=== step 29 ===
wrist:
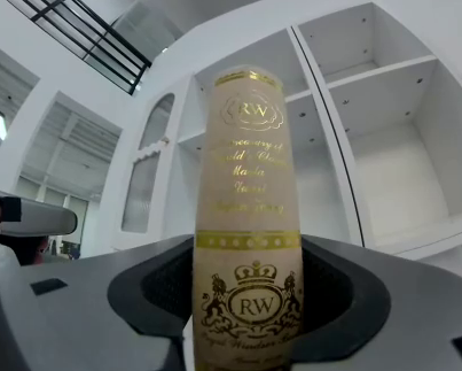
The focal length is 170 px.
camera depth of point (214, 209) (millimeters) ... 81
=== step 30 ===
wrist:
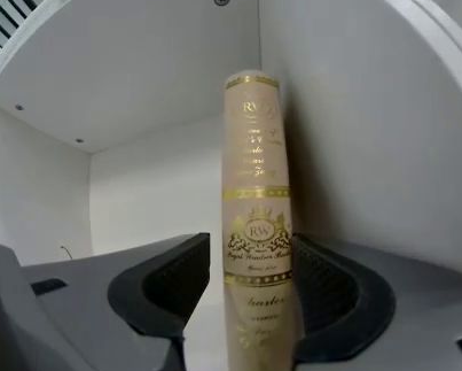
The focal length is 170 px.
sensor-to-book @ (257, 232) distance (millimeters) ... 82
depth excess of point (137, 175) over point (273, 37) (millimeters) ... 203
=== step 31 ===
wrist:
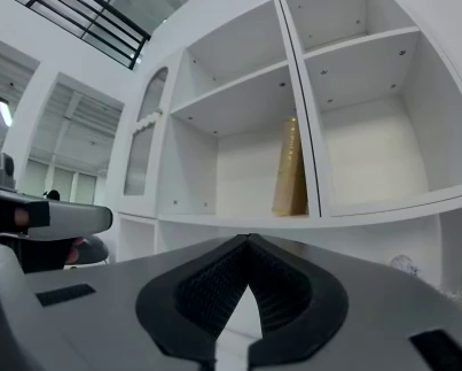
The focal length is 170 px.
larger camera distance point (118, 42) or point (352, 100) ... point (118, 42)
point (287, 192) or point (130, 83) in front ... point (287, 192)
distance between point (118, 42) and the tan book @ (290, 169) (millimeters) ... 2778
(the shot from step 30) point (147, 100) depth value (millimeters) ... 212
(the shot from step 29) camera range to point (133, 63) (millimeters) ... 1960
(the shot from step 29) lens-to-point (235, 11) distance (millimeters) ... 1297
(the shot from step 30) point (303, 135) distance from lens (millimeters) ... 112
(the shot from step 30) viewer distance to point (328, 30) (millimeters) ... 45
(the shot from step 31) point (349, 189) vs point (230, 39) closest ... point (349, 189)
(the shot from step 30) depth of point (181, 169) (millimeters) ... 289
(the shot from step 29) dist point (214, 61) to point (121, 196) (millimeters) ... 599
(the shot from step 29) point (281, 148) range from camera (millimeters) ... 89
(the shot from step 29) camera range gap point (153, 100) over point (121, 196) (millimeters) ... 110
